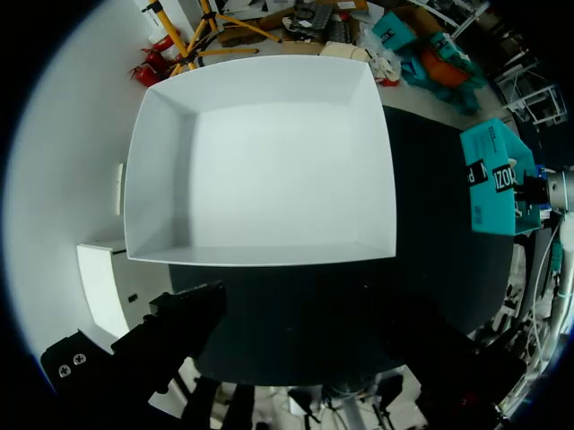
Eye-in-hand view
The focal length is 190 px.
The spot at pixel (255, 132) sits 0.339 metres from the camera.
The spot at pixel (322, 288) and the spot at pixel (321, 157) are 0.252 metres apart.
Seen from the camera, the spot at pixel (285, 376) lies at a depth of 0.349 metres.
